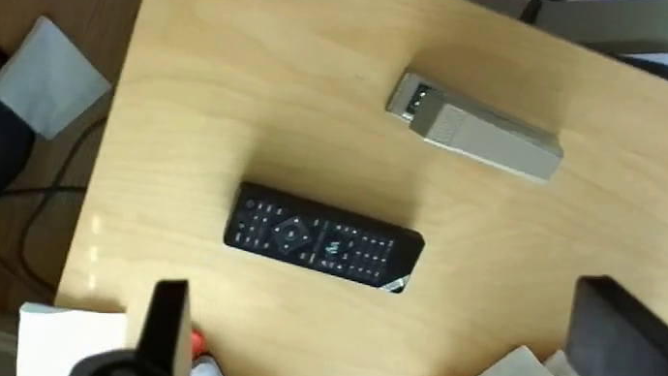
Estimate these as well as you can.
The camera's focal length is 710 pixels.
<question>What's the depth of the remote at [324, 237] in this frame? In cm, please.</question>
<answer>57.2 centimeters</answer>
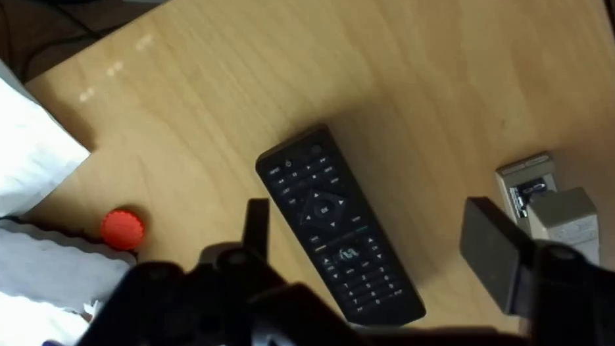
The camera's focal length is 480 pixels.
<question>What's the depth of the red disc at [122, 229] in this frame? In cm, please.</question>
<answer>34.9 centimeters</answer>
